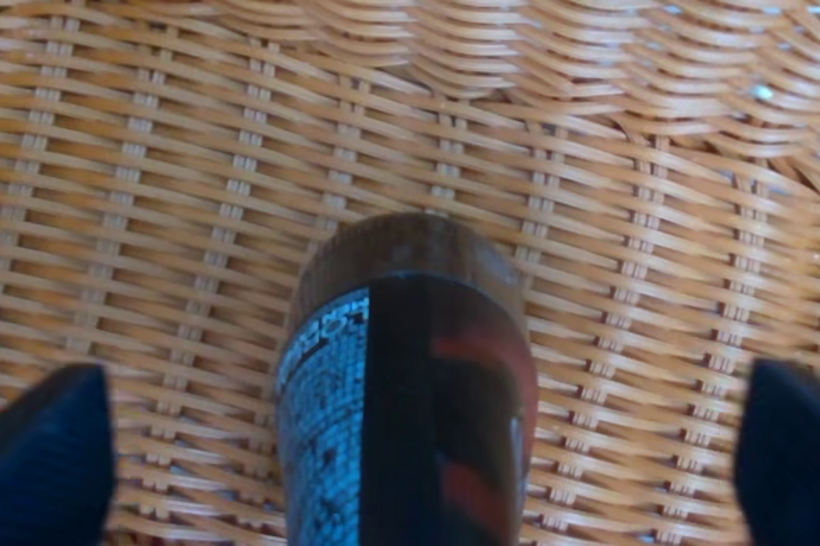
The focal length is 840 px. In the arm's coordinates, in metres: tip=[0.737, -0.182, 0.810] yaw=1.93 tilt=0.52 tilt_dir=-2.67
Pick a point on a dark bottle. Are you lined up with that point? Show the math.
Dark bottle: pixel (437, 347)
Where the gripper would land: (438, 432)
Error right in the image ≈ 0.000 m
Error up in the image ≈ 0.012 m
Image right, in the arm's axes = (cos(yaw), sin(yaw)) = (cos(1.93), sin(1.93)) = (-0.352, 0.936)
Image up, in the arm's axes = (-sin(yaw), cos(yaw)) = (-0.936, -0.352)
Move = error right · image right + error up · image up = 0.000 · (-0.352, 0.936) + 0.012 · (-0.936, -0.352) = (-0.011, -0.004) m
New position = tip + move = (0.737, -0.182) + (-0.011, -0.004) = (0.726, -0.186) m
Distance to move = √((-0.011)² + (-0.004)²) = 0.012 m
Lined up (within 0.02 m)? 0.012 < 0.02, so yes
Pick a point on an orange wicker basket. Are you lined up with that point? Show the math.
Orange wicker basket: pixel (223, 68)
Where the gripper would land: (438, 432)
Error right in the image ≈ -0.051 m
Error up in the image ≈ 0.075 m
Image right, in the arm's axes = (cos(yaw), sin(yaw)) = (cos(1.93), sin(1.93)) = (-0.352, 0.936)
Image up, in the arm's axes = (-sin(yaw), cos(yaw)) = (-0.936, -0.352)
Move = error right · image right + error up · image up = -0.051 · (-0.352, 0.936) + 0.075 · (-0.936, -0.352) = (-0.052, -0.074) m
New position = tip + move = (0.737, -0.182) + (-0.052, -0.074) = (0.685, -0.256) m
Distance to move = √((-0.052)² + (-0.074)²) = 0.090 m
Lined up (within 0.02 m)? 0.090 ≥ 0.02, so no
